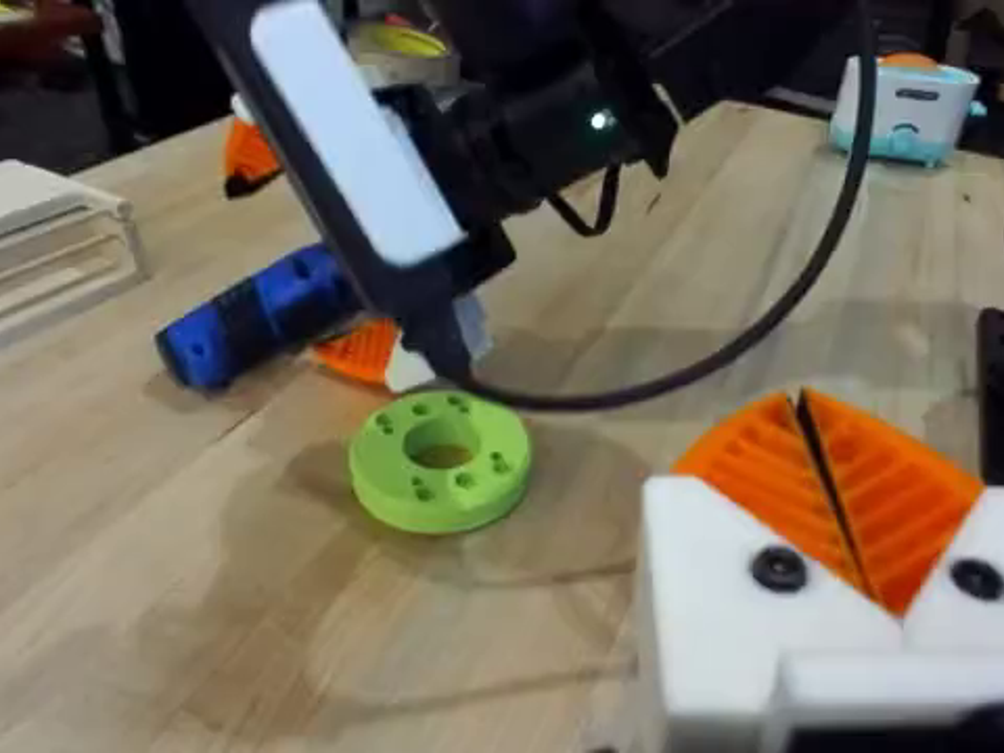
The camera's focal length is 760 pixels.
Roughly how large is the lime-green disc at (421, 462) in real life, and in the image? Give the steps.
Physical size ≈ 8.4 cm
Edges: (350, 462), (530, 462)
Apparent size = 530 − 350 = 180 px
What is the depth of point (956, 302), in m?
0.58
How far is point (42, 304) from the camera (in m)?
0.45
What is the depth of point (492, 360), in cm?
46.4
